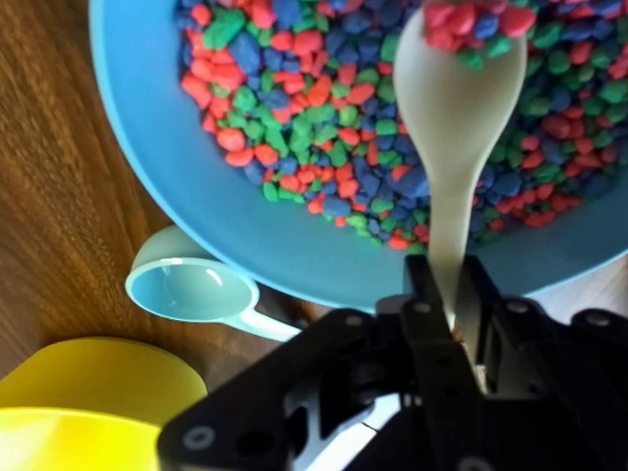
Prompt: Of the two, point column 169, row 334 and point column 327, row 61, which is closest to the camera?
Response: point column 327, row 61

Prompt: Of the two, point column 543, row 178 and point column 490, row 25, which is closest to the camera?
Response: point column 490, row 25

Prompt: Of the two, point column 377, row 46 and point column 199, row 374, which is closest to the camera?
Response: point column 377, row 46

